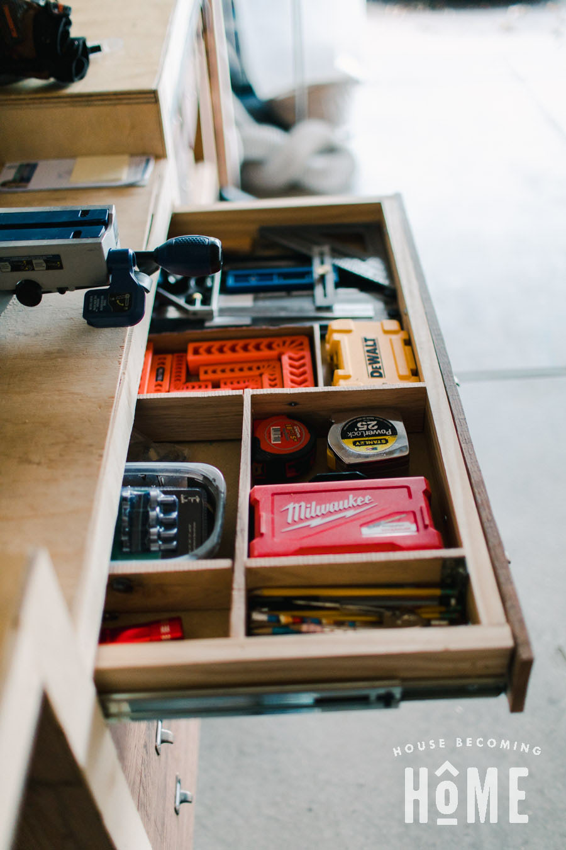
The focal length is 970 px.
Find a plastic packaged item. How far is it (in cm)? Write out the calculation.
Location: (170, 512)
Endpoints: (114, 534), (225, 488)
Apparent size = sqrt((225 - 114)^2 + (534 - 488)^2) = 120 px
True size: about 11.2 cm
Depth = focal length * true size / apparent size = 970 * 11.2 / 120 = 90.5 cm
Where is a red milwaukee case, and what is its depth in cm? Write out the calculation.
Location: (343, 517)
Endpoints: (255, 521), (429, 514)
Apparent size = sqrt((429 - 255)^2 + (521 - 514)^2) = 174 px
True size: about 16.1 cm
Depth = focal length * true size / apparent size = 970 * 16.1 / 174 = 89.8 cm
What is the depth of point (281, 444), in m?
0.99
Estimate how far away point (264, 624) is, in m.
0.84
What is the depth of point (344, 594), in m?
0.85
